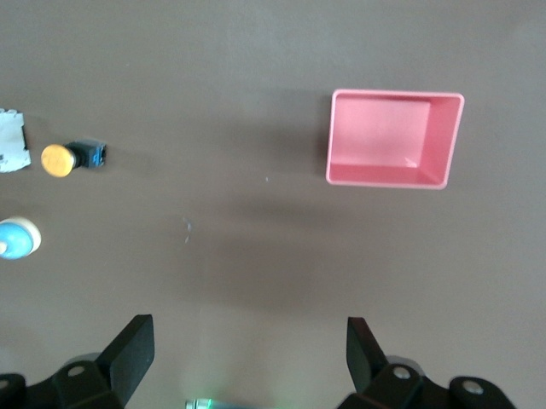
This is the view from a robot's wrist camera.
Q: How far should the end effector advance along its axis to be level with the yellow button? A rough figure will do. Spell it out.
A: Ten inches
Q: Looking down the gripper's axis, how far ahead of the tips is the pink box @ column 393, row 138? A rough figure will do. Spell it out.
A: Twelve inches
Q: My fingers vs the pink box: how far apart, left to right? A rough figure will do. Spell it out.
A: Seven inches right
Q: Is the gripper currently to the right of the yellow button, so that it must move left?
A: Yes
